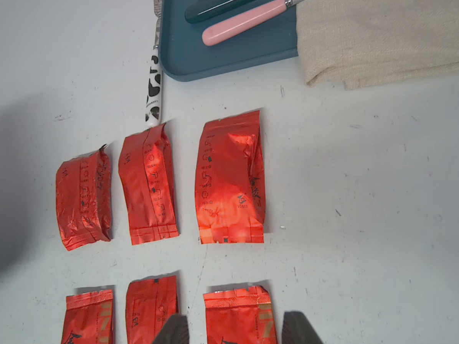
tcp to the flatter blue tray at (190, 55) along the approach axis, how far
22.7 centimeters along the approach axis.
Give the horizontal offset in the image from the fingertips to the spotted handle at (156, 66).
6.8 centimeters to the left, approximately.
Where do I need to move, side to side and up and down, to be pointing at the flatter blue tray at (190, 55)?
Translate 3.0 centimeters to the left and 7.1 centimeters up.
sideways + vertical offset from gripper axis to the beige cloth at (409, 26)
The in-plane displacement from the gripper axis to the beige cloth at (409, 26) amounts to 13.2 centimeters to the right and 9.3 centimeters up.
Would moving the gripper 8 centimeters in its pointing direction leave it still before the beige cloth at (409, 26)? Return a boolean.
true
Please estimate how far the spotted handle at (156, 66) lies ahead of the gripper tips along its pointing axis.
Roughly 23.5 centimeters ahead of the tips.
